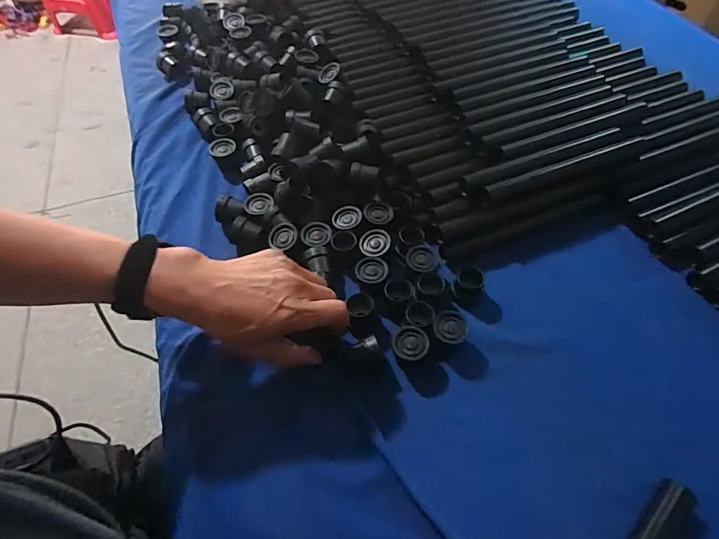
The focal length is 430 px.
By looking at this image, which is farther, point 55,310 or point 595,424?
point 55,310

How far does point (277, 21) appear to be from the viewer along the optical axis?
2.632ft

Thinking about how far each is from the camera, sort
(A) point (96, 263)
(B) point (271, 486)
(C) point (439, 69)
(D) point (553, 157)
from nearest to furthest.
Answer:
1. (A) point (96, 263)
2. (B) point (271, 486)
3. (D) point (553, 157)
4. (C) point (439, 69)

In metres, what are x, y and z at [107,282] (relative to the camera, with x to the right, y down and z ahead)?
(-0.197, 0.010, 0.340)

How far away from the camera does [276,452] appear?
395mm

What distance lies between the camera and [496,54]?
0.646m

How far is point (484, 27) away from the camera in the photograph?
709 millimetres

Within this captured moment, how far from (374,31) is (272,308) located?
1.934 feet

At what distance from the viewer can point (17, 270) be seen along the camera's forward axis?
0.333 meters

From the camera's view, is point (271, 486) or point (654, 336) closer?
point (271, 486)

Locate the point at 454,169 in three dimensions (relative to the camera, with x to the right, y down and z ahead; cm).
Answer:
(12.0, -12.6, 53.3)

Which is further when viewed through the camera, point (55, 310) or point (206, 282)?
point (55, 310)

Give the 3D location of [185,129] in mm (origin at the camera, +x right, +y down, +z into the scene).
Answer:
(-265, -214, 661)

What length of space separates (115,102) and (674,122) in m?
2.206

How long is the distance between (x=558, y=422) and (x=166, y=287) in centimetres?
36.4

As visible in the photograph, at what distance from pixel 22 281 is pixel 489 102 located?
0.555 metres

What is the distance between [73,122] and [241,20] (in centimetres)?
167.3

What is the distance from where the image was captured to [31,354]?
1.280 m

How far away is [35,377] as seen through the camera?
1.239 m

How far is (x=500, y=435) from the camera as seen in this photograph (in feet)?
1.278

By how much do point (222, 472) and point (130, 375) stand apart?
3.195ft

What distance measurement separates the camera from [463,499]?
354mm

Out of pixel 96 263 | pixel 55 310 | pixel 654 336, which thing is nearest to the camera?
pixel 96 263
